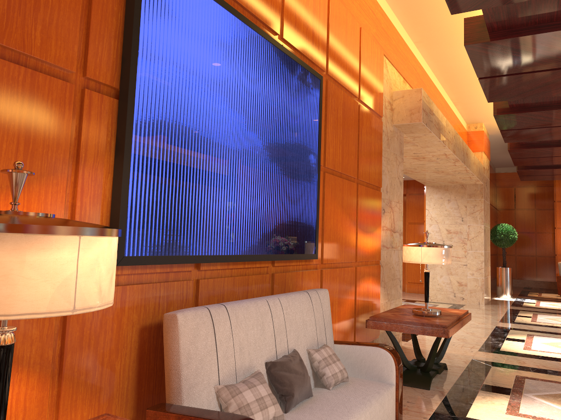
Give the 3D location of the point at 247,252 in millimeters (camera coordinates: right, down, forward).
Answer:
(-196, 370, 2874)

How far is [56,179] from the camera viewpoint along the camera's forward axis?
6.00 feet

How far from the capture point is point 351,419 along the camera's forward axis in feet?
8.15

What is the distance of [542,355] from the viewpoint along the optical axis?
584 centimetres

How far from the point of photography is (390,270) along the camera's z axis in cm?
577

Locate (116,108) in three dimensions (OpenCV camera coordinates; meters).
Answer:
(-0.71, -0.35, 2.09)

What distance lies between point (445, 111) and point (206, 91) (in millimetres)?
7330

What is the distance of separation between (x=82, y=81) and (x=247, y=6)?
4.63 feet

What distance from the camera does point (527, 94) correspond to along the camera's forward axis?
6327mm

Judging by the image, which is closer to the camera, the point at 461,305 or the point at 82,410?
the point at 82,410

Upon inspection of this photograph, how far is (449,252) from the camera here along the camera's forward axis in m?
4.53

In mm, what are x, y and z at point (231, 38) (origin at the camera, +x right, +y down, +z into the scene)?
(-280, -873, 2772)

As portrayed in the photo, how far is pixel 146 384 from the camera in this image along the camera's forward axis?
2.21 m

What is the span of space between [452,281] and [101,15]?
10736 millimetres

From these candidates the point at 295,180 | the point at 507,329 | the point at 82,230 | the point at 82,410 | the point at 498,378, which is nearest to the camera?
the point at 82,230

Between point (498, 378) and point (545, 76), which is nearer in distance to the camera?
point (498, 378)

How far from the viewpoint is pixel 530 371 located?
5076 mm

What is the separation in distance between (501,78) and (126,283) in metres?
5.21

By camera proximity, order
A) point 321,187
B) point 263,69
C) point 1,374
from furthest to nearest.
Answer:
point 321,187, point 263,69, point 1,374

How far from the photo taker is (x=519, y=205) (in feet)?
55.6

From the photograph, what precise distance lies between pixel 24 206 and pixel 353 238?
3304mm

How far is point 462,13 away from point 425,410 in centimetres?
472

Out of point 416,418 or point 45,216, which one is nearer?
point 45,216
